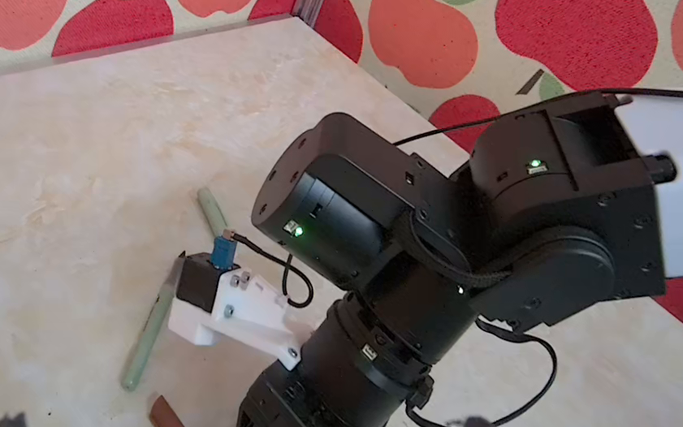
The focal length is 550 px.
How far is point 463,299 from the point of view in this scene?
0.930 feet

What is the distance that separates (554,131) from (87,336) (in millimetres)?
327

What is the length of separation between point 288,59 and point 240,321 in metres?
0.51

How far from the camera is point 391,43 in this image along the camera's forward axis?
2.839 ft

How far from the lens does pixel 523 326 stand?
0.27 metres

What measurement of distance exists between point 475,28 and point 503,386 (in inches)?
18.19

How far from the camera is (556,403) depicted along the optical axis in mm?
544

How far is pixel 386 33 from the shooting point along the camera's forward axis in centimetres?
86.4

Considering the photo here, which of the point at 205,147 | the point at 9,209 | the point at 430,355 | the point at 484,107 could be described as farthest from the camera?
the point at 484,107

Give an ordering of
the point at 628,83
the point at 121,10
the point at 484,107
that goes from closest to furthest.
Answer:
the point at 121,10 < the point at 628,83 < the point at 484,107

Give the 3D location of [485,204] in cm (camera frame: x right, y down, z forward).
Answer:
(6.4, -0.6, 27.3)

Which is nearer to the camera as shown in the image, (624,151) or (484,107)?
(624,151)

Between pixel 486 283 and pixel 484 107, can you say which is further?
pixel 484 107

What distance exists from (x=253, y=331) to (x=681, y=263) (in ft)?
0.68

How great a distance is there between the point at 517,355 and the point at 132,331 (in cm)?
35.2

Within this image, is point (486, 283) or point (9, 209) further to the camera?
point (9, 209)

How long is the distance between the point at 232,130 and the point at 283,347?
344 mm

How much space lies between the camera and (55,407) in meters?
0.35

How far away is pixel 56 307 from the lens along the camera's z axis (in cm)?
38.7

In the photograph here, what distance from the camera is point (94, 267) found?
1.382 ft

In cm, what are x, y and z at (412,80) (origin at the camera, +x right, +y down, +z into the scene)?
(10.5, -19.8, 86.7)

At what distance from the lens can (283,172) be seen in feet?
0.93

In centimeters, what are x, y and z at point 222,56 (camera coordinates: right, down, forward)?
(-16.3, -19.9, 70.0)
